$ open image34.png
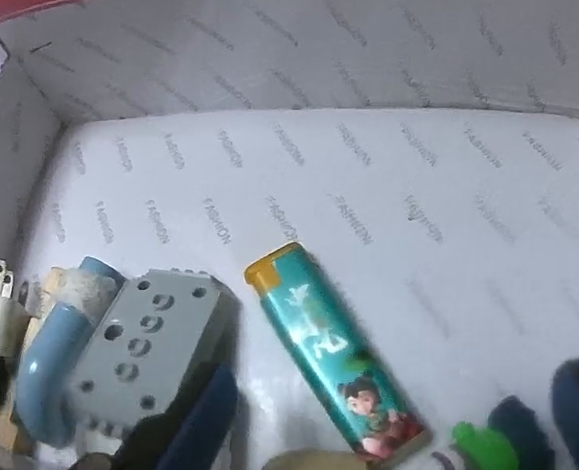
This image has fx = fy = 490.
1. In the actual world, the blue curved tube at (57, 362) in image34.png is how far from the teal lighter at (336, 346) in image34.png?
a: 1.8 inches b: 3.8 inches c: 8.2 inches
b
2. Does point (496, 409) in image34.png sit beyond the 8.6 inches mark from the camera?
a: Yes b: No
b
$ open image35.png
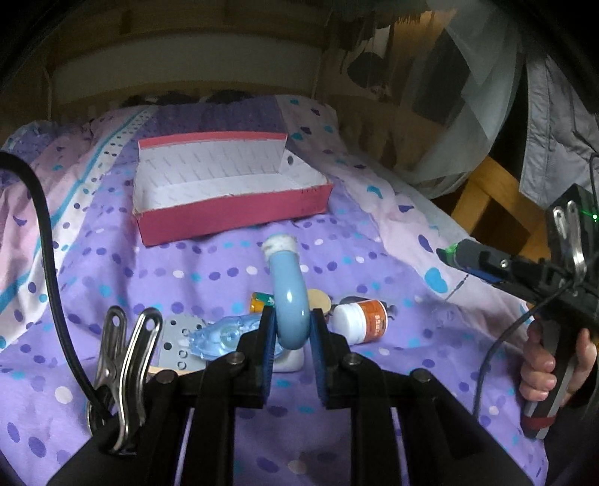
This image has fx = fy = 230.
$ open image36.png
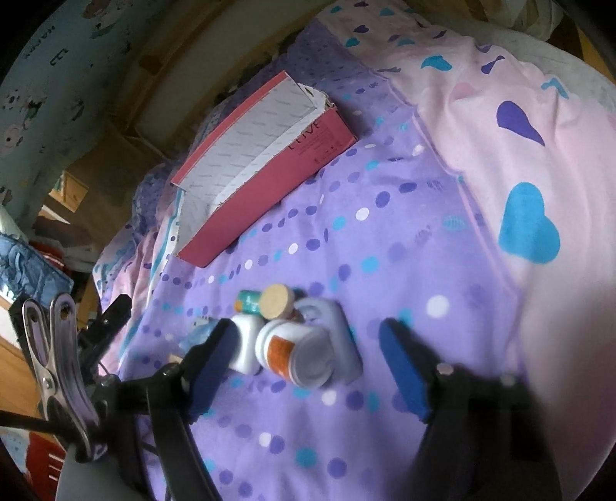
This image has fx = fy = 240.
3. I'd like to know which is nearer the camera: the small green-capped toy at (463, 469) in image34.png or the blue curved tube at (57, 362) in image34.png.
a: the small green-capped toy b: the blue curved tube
a
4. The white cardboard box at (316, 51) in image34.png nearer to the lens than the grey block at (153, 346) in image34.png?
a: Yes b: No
b
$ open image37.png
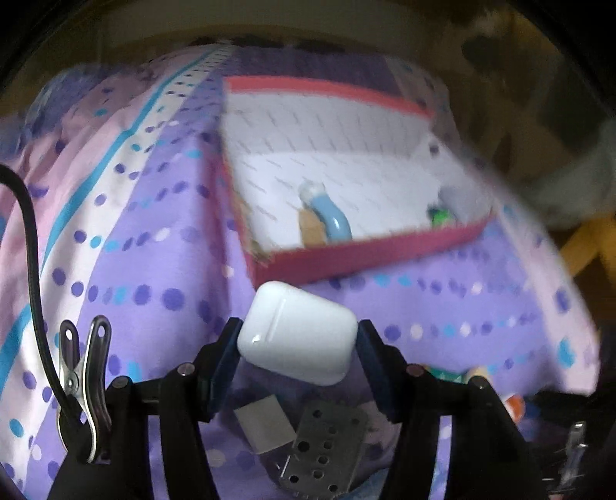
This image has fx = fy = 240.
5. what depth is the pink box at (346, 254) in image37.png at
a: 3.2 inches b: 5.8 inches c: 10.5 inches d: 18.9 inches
b
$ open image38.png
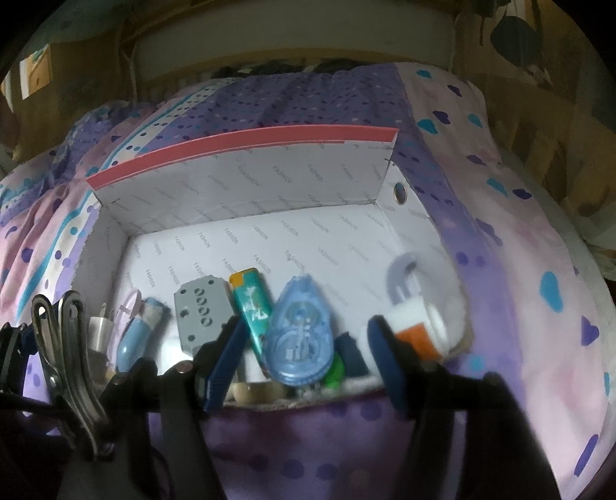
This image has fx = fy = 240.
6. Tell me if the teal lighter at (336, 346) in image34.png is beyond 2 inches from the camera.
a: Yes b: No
a
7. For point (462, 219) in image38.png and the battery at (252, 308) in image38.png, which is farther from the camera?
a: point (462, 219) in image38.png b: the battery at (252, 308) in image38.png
a
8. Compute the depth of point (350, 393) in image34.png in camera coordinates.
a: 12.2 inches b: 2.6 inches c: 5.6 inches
c
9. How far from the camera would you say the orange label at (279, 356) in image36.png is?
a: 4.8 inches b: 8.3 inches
a
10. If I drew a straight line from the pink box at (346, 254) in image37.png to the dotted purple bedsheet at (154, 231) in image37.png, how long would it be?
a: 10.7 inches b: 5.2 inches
b
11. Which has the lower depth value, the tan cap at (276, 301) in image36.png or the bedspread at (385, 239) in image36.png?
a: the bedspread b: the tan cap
a
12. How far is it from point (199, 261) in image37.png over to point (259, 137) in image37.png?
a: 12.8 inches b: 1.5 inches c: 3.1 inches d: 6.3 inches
d
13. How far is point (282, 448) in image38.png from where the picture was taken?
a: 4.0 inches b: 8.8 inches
a
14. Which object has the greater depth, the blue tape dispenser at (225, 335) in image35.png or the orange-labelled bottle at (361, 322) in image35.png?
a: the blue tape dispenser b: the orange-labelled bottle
b
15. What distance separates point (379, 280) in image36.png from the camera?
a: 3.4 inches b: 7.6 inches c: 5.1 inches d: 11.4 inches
c
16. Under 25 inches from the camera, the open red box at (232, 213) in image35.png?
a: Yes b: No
a
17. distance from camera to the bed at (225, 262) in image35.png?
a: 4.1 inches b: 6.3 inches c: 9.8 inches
c
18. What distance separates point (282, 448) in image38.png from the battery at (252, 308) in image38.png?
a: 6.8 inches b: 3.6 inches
b
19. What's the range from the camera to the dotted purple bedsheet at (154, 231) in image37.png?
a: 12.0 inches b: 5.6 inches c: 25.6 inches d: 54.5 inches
b
